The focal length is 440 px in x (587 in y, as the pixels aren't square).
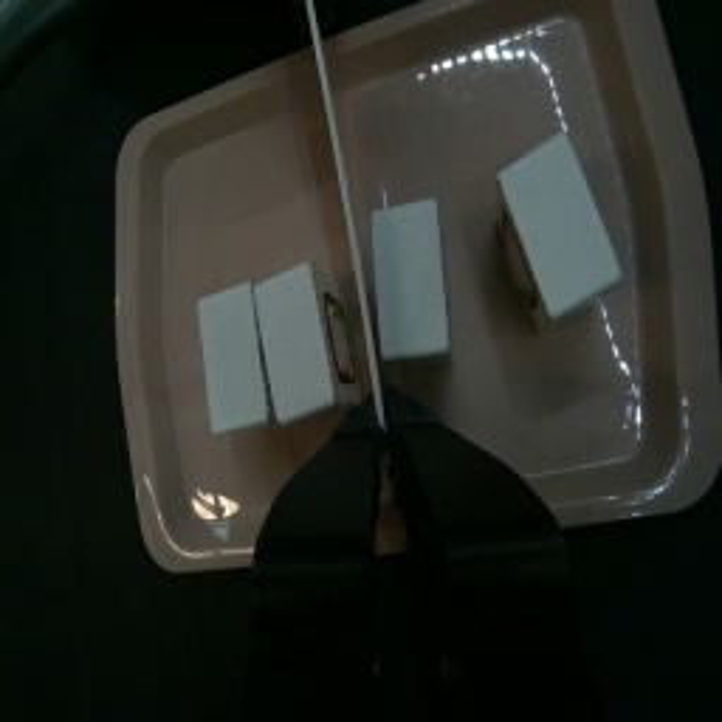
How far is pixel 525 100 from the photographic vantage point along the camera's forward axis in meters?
0.167

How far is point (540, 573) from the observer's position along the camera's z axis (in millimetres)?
71

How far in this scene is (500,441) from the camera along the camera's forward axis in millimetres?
158

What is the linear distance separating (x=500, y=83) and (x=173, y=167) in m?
0.145

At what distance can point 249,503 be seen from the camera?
18.0 cm

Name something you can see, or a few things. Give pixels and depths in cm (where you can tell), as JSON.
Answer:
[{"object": "knife", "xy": [342, 173]}, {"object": "pink tray", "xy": [170, 198], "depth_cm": 20.2}]

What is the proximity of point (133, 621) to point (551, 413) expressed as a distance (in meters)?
0.184

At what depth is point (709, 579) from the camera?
0.459ft

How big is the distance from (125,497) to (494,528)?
0.586 feet

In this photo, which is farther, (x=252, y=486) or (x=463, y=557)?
(x=252, y=486)

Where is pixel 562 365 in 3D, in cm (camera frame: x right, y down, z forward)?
(7.1, 0.1, 15.5)

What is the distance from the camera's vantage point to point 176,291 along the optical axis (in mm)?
197

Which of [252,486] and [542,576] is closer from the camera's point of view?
[542,576]

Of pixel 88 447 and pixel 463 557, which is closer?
pixel 463 557

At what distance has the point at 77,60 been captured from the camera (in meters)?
0.225

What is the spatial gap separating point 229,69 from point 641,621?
23.3 cm

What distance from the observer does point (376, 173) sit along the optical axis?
17.9 centimetres

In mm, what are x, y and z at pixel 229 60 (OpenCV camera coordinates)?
(-60, -105, 203)
